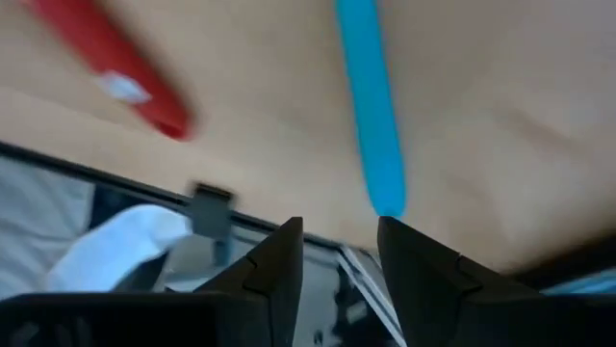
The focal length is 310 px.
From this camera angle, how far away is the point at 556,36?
101 mm

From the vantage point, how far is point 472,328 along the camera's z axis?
55 mm

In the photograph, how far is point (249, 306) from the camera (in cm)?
4.7

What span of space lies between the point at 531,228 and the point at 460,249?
0.154 ft

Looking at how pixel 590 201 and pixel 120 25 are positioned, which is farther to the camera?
pixel 590 201

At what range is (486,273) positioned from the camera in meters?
0.07

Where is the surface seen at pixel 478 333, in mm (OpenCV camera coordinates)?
(29, 27, 53)

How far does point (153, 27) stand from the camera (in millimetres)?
121

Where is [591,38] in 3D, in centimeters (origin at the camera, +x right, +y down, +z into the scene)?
(9.2, -4.5, 10.0)

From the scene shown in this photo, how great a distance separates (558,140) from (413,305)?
4.32 inches

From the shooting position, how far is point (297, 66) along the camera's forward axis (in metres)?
0.12

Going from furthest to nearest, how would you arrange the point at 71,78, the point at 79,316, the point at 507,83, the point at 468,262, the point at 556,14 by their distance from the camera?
1. the point at 71,78
2. the point at 507,83
3. the point at 556,14
4. the point at 468,262
5. the point at 79,316

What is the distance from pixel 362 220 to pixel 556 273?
13.2 centimetres

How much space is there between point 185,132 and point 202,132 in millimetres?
10

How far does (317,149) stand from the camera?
162 millimetres

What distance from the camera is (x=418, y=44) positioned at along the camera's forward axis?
0.11 metres

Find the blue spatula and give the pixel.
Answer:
(371, 115)

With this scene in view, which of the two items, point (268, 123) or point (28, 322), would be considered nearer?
point (28, 322)
